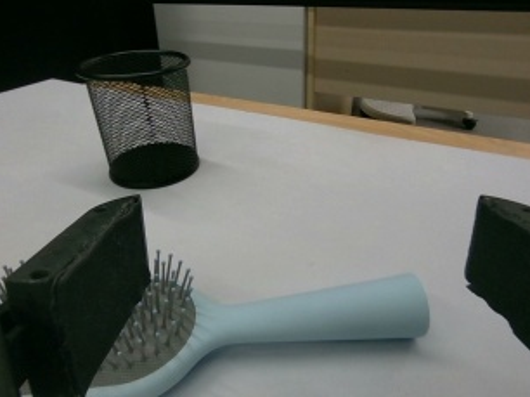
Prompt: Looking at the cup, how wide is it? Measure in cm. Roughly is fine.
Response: Approx. 8 centimetres

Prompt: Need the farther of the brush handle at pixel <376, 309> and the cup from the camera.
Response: The cup

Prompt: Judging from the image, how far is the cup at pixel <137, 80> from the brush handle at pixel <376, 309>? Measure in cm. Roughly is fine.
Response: Approx. 23 centimetres

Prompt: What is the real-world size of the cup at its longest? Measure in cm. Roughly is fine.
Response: Approx. 13 centimetres

